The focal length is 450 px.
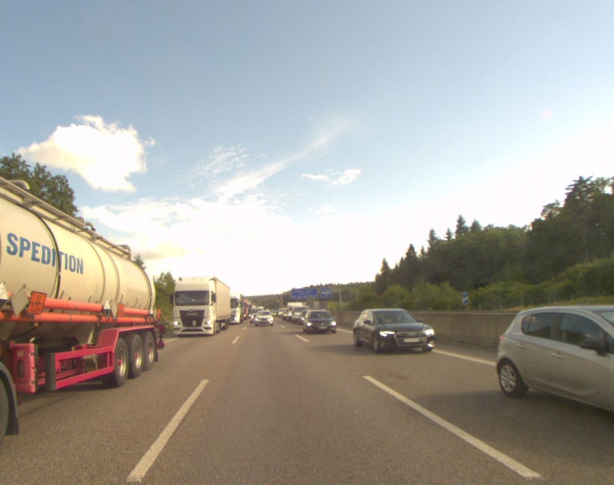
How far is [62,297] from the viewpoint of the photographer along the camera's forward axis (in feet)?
22.4

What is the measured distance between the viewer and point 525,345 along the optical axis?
23.7ft

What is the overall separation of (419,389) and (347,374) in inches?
98.8

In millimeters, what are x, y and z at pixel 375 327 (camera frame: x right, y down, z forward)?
(2199, 2929, 15492)

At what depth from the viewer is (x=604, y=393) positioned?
5.40 metres

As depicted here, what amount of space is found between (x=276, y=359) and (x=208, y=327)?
14.1m

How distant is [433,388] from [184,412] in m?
4.99

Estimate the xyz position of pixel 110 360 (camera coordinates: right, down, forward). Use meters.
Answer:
(-3.88, 2.29, 8.25)

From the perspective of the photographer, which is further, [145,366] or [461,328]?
[461,328]

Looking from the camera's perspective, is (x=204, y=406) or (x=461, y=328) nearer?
(x=204, y=406)

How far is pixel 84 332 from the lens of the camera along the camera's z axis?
8.08m

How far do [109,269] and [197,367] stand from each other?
15.9 ft

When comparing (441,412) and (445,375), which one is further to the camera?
(445,375)

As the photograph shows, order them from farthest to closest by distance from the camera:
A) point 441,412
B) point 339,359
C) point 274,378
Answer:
point 339,359
point 274,378
point 441,412

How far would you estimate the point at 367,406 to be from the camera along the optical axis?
735 cm

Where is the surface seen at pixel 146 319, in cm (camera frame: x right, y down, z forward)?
(-430, 202, 1145)

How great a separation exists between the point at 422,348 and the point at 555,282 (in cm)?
5766

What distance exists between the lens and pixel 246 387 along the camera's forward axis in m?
9.31

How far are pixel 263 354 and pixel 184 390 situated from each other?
7325 millimetres

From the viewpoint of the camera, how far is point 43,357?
29.2ft

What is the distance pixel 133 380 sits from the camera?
980 cm

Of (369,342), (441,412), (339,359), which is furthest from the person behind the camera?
(369,342)

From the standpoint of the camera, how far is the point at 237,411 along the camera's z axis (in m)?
7.10
